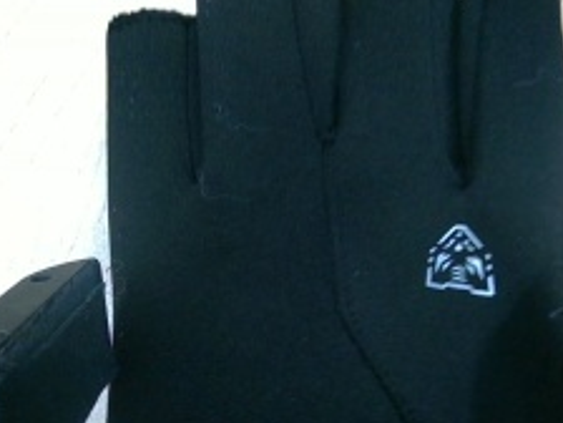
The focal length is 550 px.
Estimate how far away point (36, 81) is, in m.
0.14
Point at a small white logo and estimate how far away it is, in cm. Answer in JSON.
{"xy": [463, 263], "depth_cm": 11.2}
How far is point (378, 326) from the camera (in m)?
0.11
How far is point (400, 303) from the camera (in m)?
0.11
